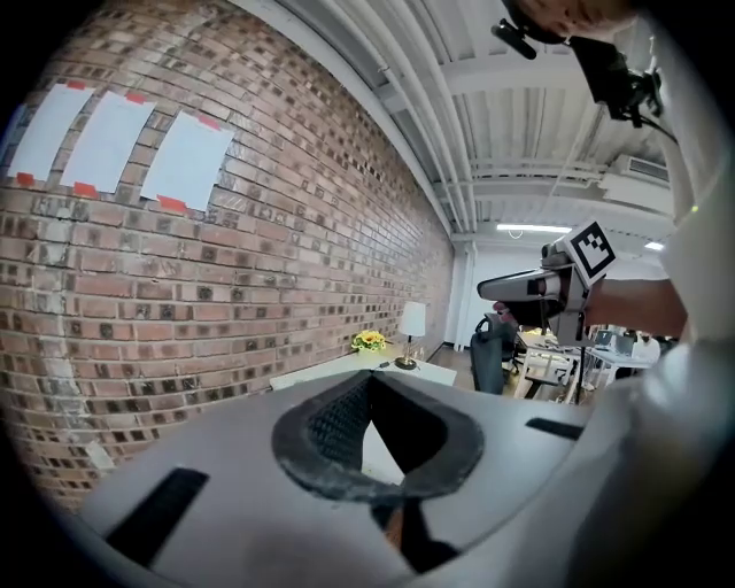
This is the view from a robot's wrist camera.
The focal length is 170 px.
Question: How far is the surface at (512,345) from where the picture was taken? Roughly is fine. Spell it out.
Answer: Two hundred thirty-two centimetres.

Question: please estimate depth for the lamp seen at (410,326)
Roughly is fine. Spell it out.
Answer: Ninety-two centimetres.

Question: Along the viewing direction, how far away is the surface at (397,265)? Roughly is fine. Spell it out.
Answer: One hundred forty-six centimetres.

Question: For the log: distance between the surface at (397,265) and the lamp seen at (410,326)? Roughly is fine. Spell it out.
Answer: Sixty-eight centimetres.

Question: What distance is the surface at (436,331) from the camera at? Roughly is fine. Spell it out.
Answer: Three hundred sixteen centimetres.

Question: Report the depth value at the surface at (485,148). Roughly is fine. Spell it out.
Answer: One hundred fifty centimetres.

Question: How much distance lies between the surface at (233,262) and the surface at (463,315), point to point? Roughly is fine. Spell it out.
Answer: Four hundred fifteen centimetres.

